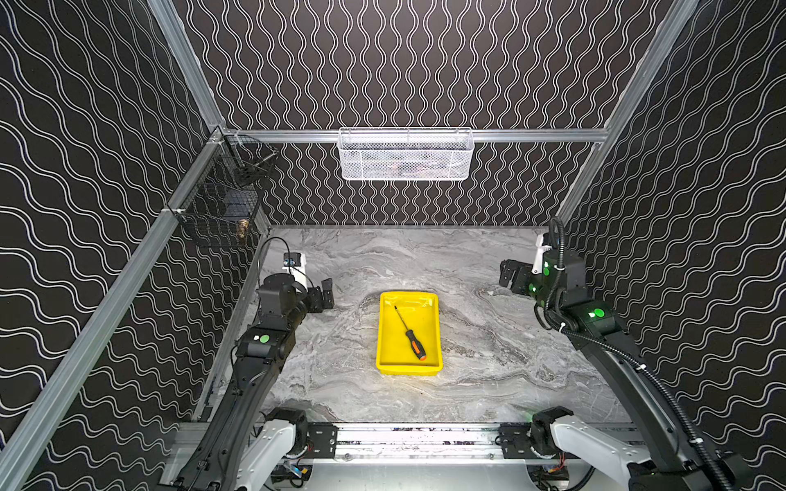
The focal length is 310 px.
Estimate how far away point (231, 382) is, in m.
0.48
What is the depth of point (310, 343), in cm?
92.5
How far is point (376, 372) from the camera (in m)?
0.87
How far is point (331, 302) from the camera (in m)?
0.71
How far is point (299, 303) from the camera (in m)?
0.65
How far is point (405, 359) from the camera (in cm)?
88.8
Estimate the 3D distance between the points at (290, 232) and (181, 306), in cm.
50.1
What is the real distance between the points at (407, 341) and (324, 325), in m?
0.27
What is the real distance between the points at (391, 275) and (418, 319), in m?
0.20
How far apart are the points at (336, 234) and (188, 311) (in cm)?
56.1
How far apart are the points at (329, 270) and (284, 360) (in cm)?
56.4
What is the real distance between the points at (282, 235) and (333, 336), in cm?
50.1
